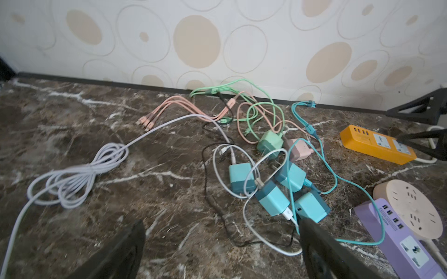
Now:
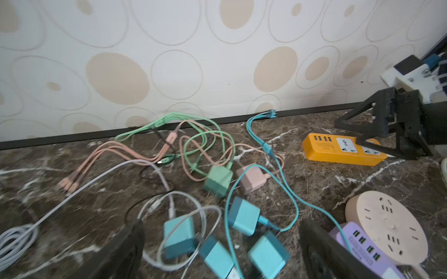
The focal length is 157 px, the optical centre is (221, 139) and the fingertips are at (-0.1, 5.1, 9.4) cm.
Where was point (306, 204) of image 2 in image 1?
[342, 179]
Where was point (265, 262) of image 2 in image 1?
[311, 210]
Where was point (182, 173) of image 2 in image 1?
[237, 134]
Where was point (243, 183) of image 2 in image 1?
[292, 150]
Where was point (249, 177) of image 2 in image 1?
[298, 147]
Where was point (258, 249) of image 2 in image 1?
[305, 200]
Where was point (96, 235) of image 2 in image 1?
[171, 164]
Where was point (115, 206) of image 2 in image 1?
[184, 147]
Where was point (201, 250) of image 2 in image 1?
[264, 189]
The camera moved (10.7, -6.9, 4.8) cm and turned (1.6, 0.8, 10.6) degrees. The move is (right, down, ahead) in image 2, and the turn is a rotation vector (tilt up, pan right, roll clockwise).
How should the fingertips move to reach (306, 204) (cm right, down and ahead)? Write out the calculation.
Same point in image 1: (342, 179)
Lens distortion: small
Corrected for the turn = (342, 179) rotated by (-1.6, -0.8, -10.6) degrees = (345, 161)
Shift in y = 161 − 204 = -43 px
Pixels from centre = 161 − 139 = 22 px
Depth = (focal length × move down − pixels from centre × move ahead) / shift = (157 × (-6.9) − 22 × 4.8) / (-43) = (-1083.3 − 105.6) / (-43) = -1188.9 / (-43) = 27.6 cm
Right of the camera ≈ 15.1 cm
Down from the camera ≈ 10.7 cm
Offset = (right, down, depth) − fingertips = (15.1, 10.7, 27.6) − (-0.1, 5.1, 9.4) = (15.2, 5.6, 18.2) cm
Is that point where the fingertips would close? no
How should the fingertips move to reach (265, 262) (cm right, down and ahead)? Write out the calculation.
Same point in image 1: (311, 210)
Lens distortion: small
Corrected for the turn = (311, 210) rotated by (-1.6, -0.8, -10.6) degrees = (321, 197)
Shift in y = 197 − 262 = -65 px
Pixels from centre = 197 − 139 = 58 px
Depth = (focal length × move down − pixels from centre × move ahead) / shift = (157 × (-6.9) − 58 × 4.8) / (-65) = (-1083.3 − 278.4) / (-65) = -1361.7 / (-65) = 20.9 cm
Right of the camera ≈ 6.0 cm
Down from the camera ≈ 15.4 cm
Offset = (right, down, depth) − fingertips = (6.0, 15.4, 20.9) − (-0.1, 5.1, 9.4) = (6.1, 10.3, 11.5) cm
Is that point where the fingertips would close? no
